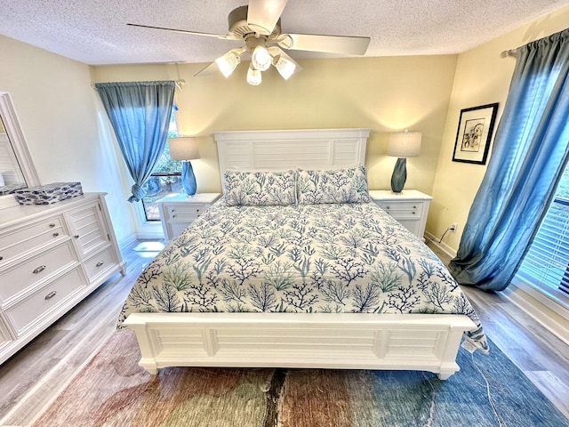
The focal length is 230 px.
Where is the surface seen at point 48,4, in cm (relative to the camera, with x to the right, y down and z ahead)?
(-150, -133, 146)

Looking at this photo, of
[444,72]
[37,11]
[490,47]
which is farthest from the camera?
[444,72]

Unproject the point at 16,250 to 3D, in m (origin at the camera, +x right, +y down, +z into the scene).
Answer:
(-1.81, 0.25, 1.54)

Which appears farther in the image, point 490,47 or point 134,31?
point 490,47

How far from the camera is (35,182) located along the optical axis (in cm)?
210

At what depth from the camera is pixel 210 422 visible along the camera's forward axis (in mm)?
1185

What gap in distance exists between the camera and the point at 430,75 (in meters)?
2.65

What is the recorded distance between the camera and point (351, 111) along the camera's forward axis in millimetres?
2818

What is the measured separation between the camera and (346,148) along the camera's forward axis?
9.40 feet

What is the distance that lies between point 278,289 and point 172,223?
2.10m

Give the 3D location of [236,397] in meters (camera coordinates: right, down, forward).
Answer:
(-0.27, 1.04, 1.30)

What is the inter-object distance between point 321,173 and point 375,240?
1168 mm

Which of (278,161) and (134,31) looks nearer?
(134,31)

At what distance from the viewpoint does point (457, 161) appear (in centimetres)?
262

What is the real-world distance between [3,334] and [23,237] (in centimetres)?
62

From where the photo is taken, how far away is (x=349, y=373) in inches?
55.6

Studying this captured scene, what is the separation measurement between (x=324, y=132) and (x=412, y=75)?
1.18 meters

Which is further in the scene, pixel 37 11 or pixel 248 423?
pixel 37 11

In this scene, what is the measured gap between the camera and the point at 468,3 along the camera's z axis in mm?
1549

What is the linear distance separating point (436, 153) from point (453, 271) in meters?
1.51

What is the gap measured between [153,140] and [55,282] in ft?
5.79

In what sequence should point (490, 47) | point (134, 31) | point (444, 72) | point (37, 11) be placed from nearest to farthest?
point (37, 11)
point (134, 31)
point (490, 47)
point (444, 72)

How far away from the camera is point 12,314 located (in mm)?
1501
